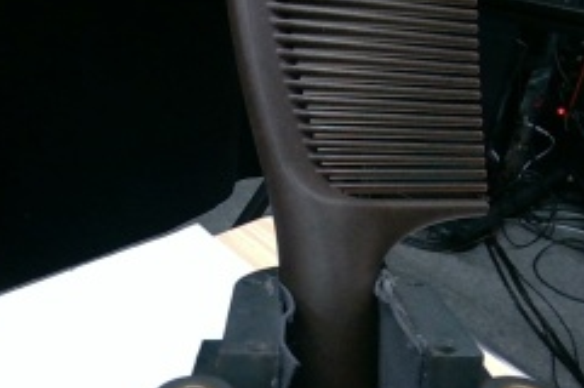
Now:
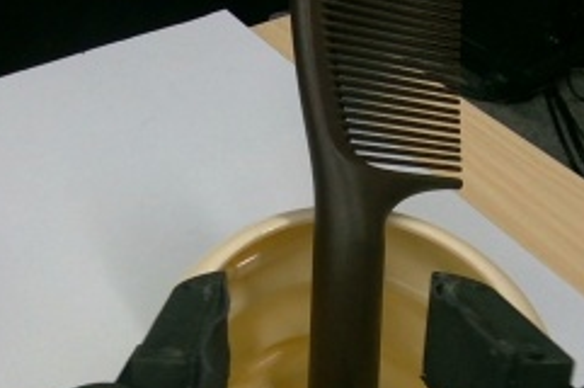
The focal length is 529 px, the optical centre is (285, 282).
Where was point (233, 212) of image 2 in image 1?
out of view
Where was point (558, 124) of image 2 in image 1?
[501, 270]
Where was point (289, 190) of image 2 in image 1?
out of view
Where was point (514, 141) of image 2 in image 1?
hidden
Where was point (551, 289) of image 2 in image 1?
out of view
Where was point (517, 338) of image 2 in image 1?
on the gripper
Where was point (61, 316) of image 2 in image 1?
out of view
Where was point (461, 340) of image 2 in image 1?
on the gripper
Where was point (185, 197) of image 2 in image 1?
out of view
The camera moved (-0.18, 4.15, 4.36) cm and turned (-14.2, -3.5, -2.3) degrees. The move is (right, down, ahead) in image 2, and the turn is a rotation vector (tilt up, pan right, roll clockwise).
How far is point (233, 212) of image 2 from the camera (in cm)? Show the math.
Match in image 1: out of view, so can't triangulate
Estimated depth ≈ 28.7 cm
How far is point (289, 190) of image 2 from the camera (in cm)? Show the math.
Match in image 1: out of view, so can't triangulate
Estimated depth ≈ 29.8 cm
